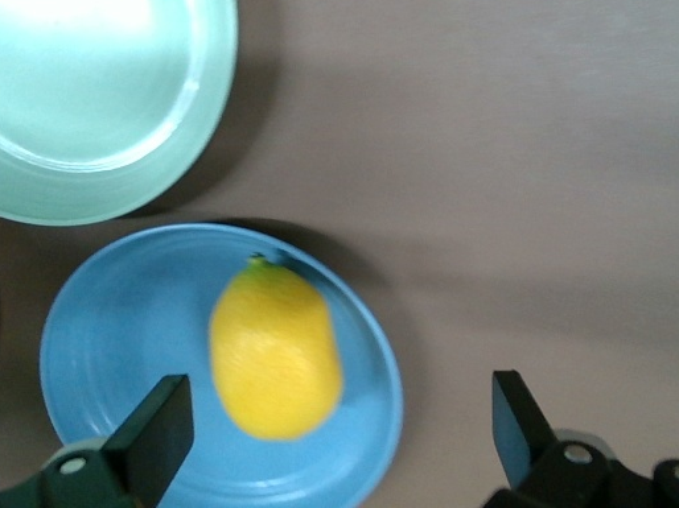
Which way must you shift to be aligned with the small oval yellow dimpled lemon seen at (x=278, y=379): left or right?
For the small oval yellow dimpled lemon seen at (x=278, y=379), it's left.
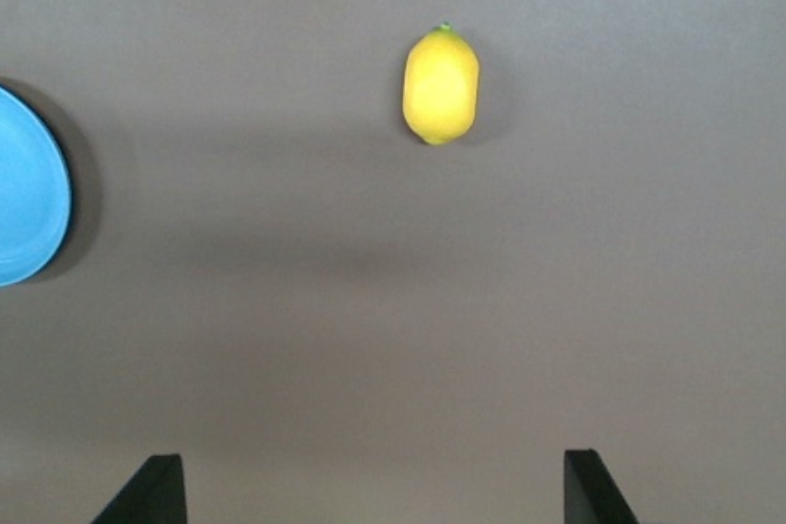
Which way must you shift to be aligned with the small oval yellow dimpled lemon seen at (x=442, y=64): left or right?
For the small oval yellow dimpled lemon seen at (x=442, y=64), it's right.
